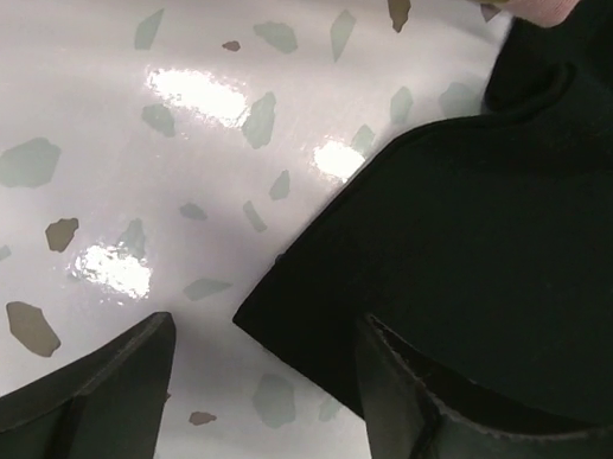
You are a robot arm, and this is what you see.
**From this vantage point, how far off is point (368, 365) in centimeters?**
Approx. 12.8 centimeters.

**Please verify whether the lens is less than 6 centimeters from point (13, 300). Yes or no?**
No.

**I want to know how far point (100, 434) is from the camera. Measure in centimeters.**
Approx. 8.5 centimeters.

**Which is nearer to us in this shot, point (521, 182) or point (64, 444)?**
Point (64, 444).

**Determine whether point (192, 344) is located at a distance greater than 29 centimeters from the camera. Yes or no?**
No.

**So how far away from us is point (581, 344) in this picture in centimeters?**
Approx. 16.2 centimeters.

**How far is point (581, 344) to point (192, 344) in centimeters?**
Approx. 13.4 centimeters.

